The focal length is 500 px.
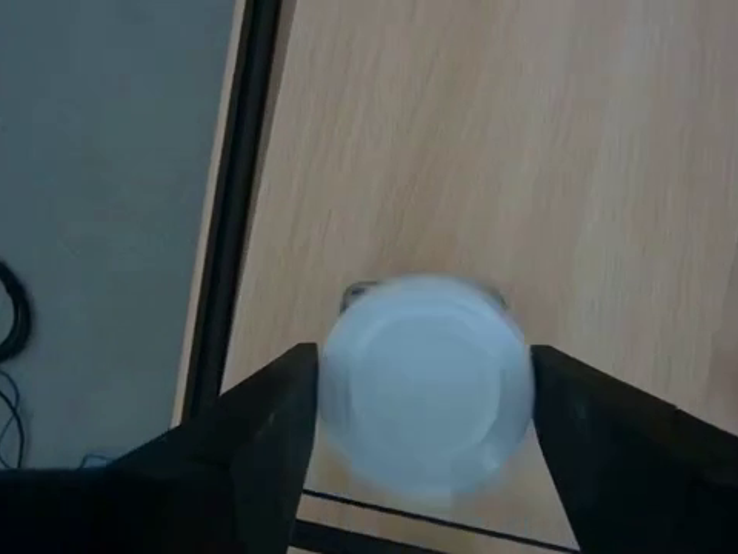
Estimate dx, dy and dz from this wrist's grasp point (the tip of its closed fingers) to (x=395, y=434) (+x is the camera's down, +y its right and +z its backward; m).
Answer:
(0.011, -0.007, 0.011)

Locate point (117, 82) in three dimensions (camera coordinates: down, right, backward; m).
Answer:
(-0.457, -0.590, -1.179)

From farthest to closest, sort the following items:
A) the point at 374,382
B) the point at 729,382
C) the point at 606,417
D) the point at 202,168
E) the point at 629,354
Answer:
the point at 202,168 → the point at 729,382 → the point at 629,354 → the point at 374,382 → the point at 606,417

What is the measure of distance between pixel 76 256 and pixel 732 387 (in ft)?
4.158

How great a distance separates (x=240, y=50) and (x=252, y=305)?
0.239 metres

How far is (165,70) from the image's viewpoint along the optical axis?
3.840ft

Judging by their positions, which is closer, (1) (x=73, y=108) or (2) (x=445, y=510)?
(2) (x=445, y=510)

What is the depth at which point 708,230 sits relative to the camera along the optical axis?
7.68 inches

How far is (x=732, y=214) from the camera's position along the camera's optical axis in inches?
7.65

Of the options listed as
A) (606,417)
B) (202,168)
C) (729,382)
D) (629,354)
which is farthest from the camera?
(202,168)

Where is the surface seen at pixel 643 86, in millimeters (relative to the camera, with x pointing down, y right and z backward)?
(-77, 111, -198)

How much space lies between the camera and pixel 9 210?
1.195 metres

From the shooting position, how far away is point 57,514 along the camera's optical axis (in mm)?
36

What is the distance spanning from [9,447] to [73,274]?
435 millimetres

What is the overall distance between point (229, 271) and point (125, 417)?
0.989m

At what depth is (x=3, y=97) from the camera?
1204mm

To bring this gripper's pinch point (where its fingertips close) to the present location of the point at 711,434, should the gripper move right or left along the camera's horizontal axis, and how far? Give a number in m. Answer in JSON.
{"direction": "right", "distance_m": 0.033}

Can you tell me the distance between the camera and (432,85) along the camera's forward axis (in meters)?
0.206

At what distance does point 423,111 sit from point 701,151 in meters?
0.113

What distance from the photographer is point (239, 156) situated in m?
0.351

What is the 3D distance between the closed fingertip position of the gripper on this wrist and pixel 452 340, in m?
0.014

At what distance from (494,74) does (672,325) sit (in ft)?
0.410

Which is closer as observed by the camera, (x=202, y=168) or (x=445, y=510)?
(x=445, y=510)

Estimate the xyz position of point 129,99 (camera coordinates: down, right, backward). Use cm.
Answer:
(-41.6, -56.0, -117.6)

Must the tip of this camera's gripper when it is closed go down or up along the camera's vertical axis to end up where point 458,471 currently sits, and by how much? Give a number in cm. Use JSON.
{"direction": "down", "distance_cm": 1.8}

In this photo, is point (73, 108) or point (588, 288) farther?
point (73, 108)

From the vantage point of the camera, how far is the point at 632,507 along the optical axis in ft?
0.226
